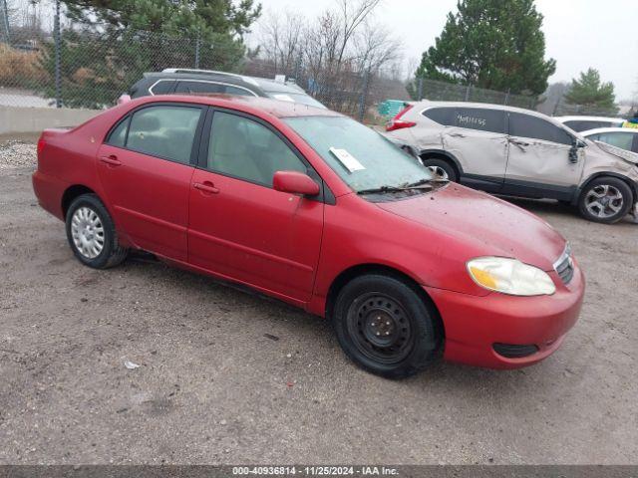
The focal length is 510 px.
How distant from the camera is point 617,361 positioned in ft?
12.1

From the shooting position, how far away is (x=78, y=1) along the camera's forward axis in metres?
12.4

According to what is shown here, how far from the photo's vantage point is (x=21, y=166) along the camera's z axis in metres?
8.47

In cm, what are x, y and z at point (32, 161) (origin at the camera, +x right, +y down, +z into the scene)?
(-495, -133, 883)

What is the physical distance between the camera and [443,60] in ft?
83.6

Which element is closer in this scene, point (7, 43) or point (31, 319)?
point (31, 319)

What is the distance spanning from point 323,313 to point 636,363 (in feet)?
7.62

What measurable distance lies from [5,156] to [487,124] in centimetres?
825

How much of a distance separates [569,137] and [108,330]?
7.51 metres

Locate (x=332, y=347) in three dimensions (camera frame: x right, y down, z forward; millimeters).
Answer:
(93, 748, 3533)

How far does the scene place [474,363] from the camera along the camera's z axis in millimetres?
2947

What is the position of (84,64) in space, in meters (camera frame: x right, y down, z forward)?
(-5.46, -4.07, 11.89)

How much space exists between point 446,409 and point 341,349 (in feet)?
2.61

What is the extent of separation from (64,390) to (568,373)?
10.4 ft

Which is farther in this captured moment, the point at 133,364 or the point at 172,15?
the point at 172,15

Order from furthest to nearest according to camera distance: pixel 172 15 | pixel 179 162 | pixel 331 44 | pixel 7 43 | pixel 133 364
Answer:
pixel 331 44, pixel 172 15, pixel 7 43, pixel 179 162, pixel 133 364

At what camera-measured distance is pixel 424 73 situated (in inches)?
1028

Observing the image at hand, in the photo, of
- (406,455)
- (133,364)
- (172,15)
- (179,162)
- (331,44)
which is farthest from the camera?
(331,44)

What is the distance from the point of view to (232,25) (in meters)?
15.5

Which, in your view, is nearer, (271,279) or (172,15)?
(271,279)

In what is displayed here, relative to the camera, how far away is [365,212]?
123 inches

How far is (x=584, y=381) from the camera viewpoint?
340 centimetres

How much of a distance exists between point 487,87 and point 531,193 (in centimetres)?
1888
